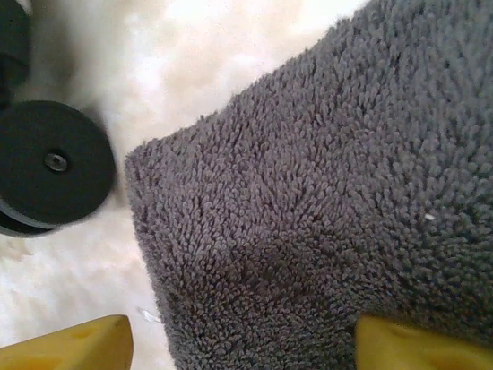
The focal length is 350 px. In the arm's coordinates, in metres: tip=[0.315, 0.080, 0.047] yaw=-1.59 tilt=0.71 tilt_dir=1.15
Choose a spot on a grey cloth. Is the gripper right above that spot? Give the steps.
Grey cloth: at (356, 185)
Spot straight below the gripper: (287, 301)
Gap right in the picture ≈ 0.019 m
Gap up in the picture ≈ 0.038 m
Picture right, in the arm's axes = (cos(yaw), sin(yaw)) = (cos(-1.59), sin(-1.59)) = (-0.019, -1.000)
Picture up, in the arm's axes = (-sin(yaw), cos(yaw)) = (1.000, -0.019)
Move = gap right × picture right + gap up × picture up = 0.019 × (-0.019, -1.000) + 0.038 × (1.000, -0.019) = (0.038, -0.020) m
New position = tip + move = (0.315, 0.080) + (0.038, -0.020) = (0.353, 0.060) m
Length of the move = √(0.038² + (-0.020)²) = 0.043 m
Lined up (within 0.02 m)? 0.043 ≥ 0.02, so no
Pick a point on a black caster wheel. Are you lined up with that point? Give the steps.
Black caster wheel: at (46, 168)
Spot straight below the gripper: (287, 301)
Gap right in the picture ≈ -0.106 m
Gap up in the picture ≈ 0.037 m
Picture right, in the arm's axes = (cos(yaw), sin(yaw)) = (cos(-1.59), sin(-1.59)) = (-0.019, -1.000)
Picture up, in the arm's axes = (-sin(yaw), cos(yaw)) = (1.000, -0.019)
Move = gap right × picture right + gap up × picture up = -0.106 × (-0.019, -1.000) + 0.037 × (1.000, -0.019) = (0.039, 0.105) m
New position = tip + move = (0.315, 0.080) + (0.039, 0.105) = (0.354, 0.185) m
Length of the move = √(0.039² + 0.105²) = 0.112 m
Lined up (within 0.02 m)? 0.112 ≥ 0.02, so no
